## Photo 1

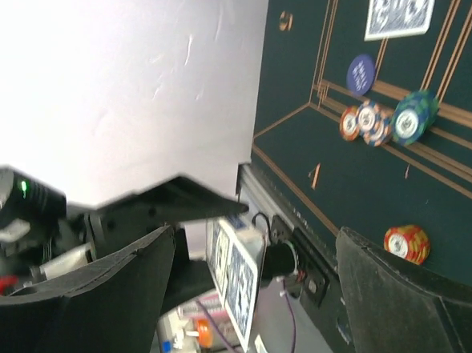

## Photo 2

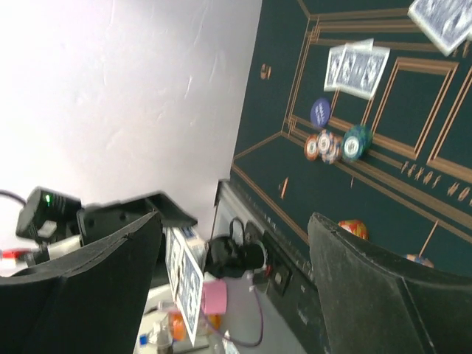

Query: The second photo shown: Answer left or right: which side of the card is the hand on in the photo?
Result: Left.
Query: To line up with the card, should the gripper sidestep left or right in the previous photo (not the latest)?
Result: Right.
